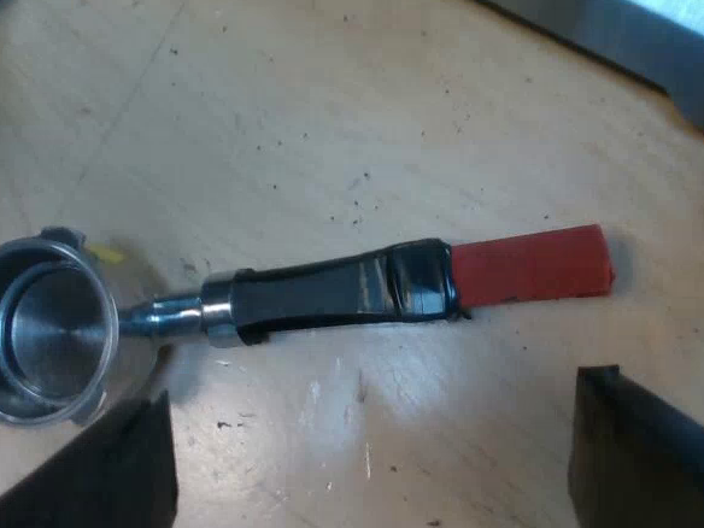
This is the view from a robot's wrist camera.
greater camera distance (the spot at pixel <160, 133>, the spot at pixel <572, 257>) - The spot at pixel <160, 133>.
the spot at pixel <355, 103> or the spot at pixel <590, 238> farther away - The spot at pixel <355, 103>.
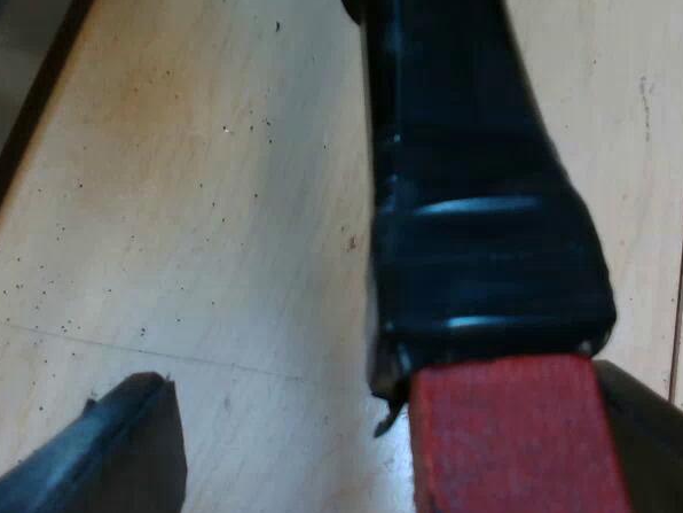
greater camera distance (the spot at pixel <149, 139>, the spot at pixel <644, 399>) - The spot at pixel <149, 139>.
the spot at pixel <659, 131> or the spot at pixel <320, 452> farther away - The spot at pixel <659, 131>.
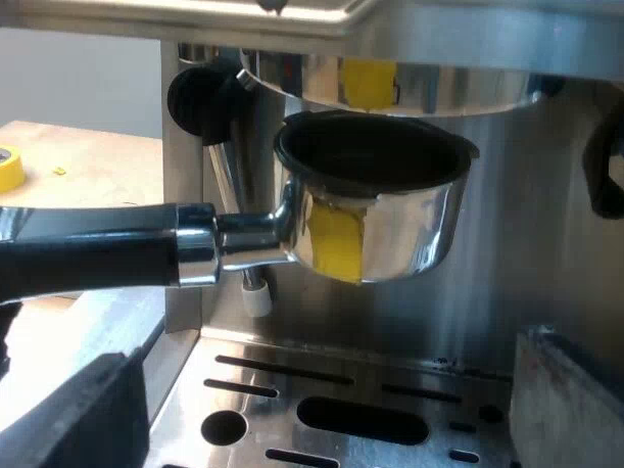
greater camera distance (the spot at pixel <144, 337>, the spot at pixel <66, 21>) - The spot at pixel <144, 337>.
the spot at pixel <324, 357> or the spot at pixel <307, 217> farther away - The spot at pixel <324, 357>.
